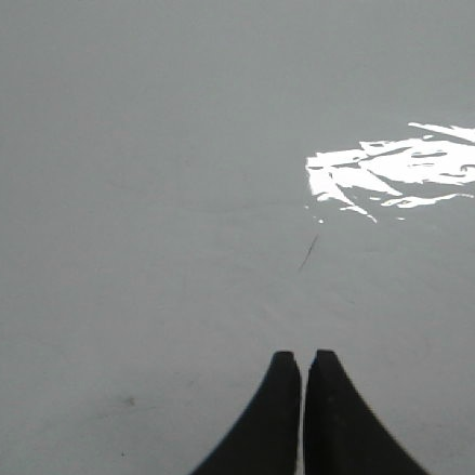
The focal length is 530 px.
jaw tips to the short thin dark stroke at [308, 254] forward along the gripper's axis (meters)	0.10
